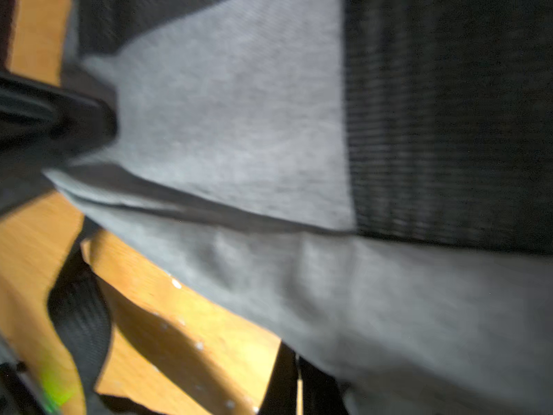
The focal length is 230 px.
Q1. How much distance separates the camera from the spot at pixel (269, 150)? Reply in plain English.
A1. From where the picture was taken, the spot at pixel (269, 150) is about 6.9 cm away.

Q2. Estimate how far from the lens the spot at pixel (449, 95) is. Reply in plain English.
A2. The z-distance from the camera to the spot at pixel (449, 95) is 5.5 cm.

Q3. Let me know the depth of the spot at pixel (15, 40). Reply in plain English.
A3. The camera is separated from the spot at pixel (15, 40) by 29.1 cm.

Q4. Find out if the spot at pixel (404, 128) is farther than 2.4 cm from the camera
A4. Yes.

Q5. How far apart, point to point, are the spot at pixel (321, 343) and the spot at pixel (180, 312)? Reply in plain English.
A5. Straight-line distance, the spot at pixel (321, 343) to the spot at pixel (180, 312): 11.6 cm.

